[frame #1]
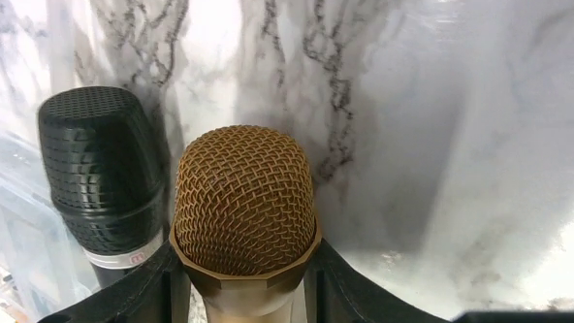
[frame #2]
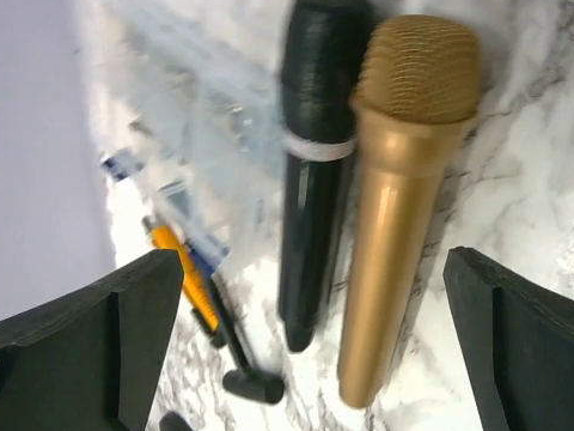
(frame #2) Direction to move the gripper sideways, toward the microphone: right.
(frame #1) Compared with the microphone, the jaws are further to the right in the image.
